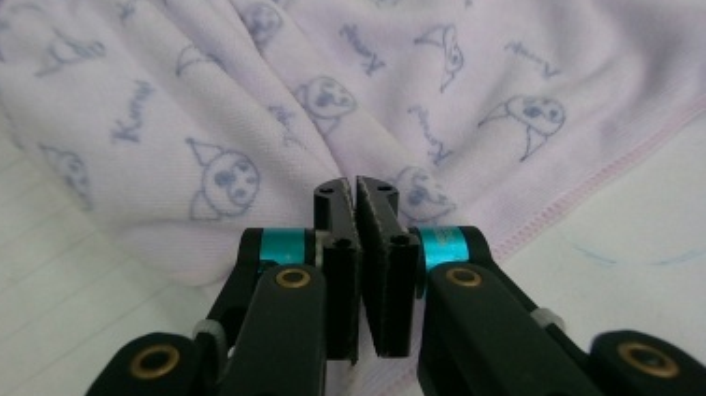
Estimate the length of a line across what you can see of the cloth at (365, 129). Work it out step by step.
Physical size ~ 26.2 cm
Endpoints: (4, 129), (675, 129)
Apparent size = 675 - 4 = 671 px
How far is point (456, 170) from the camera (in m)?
0.160
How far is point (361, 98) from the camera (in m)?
0.179
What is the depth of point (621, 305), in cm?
13.3
